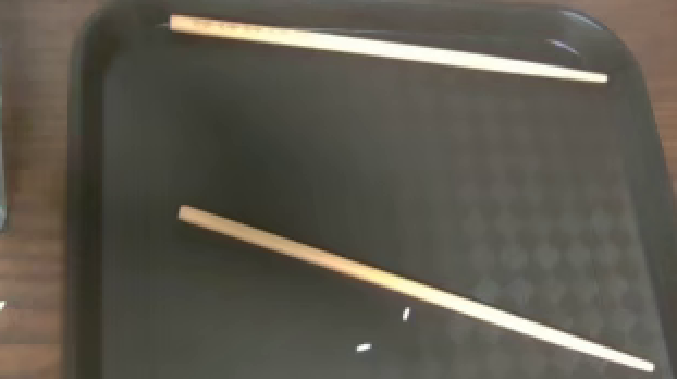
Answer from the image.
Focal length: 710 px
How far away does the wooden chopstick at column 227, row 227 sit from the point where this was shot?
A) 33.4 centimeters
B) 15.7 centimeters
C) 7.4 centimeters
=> A
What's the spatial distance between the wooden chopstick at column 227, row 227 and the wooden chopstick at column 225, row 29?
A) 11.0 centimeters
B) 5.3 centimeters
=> A
